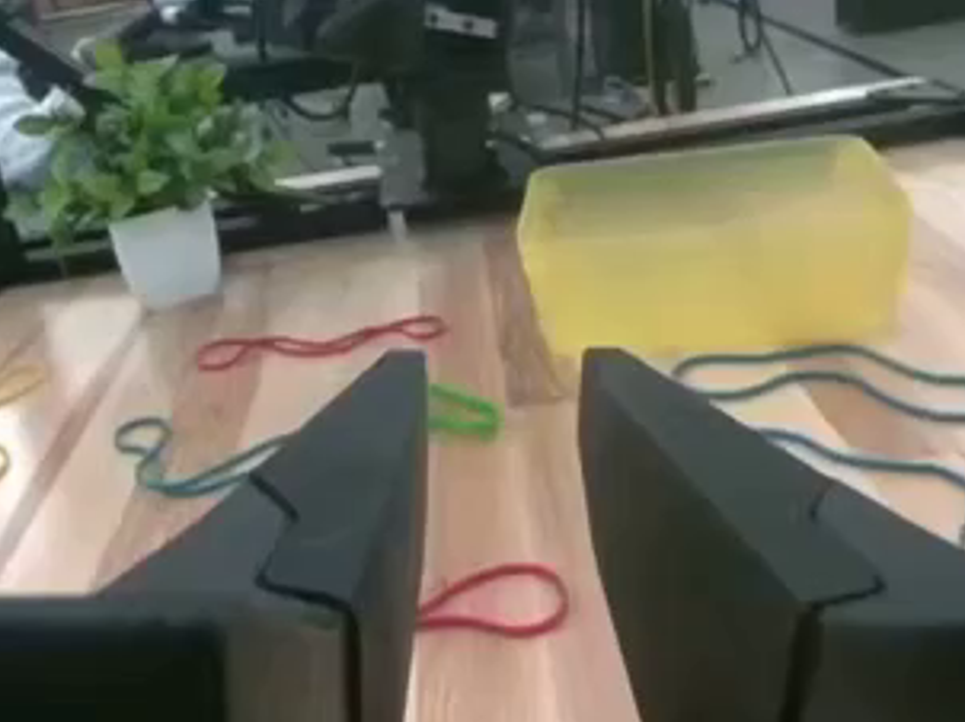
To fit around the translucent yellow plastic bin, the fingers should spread 6.9 in.
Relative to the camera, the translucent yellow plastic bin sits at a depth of 19.4 in.
